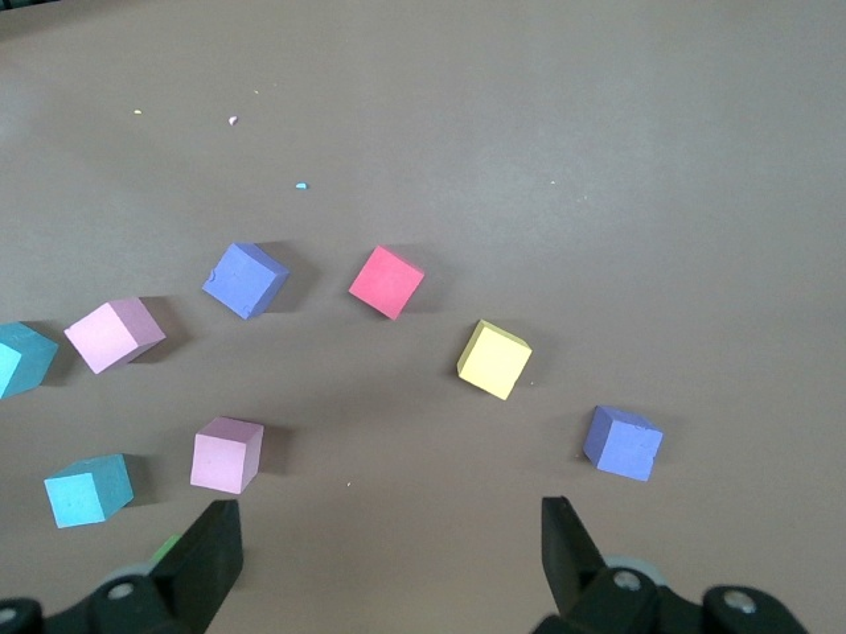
### Set the gripper width for the red block: how wide is it? Tell me briefly.
That'd be about 2.2 in.

### Find the depth of the blue foam cube seen at 247,278. Tell me briefly.
Around 21.7 in.

### How wide must the gripper open to fit around the pale pink cube seen at 228,445? Tell me briefly.
My estimate is 2.9 in.

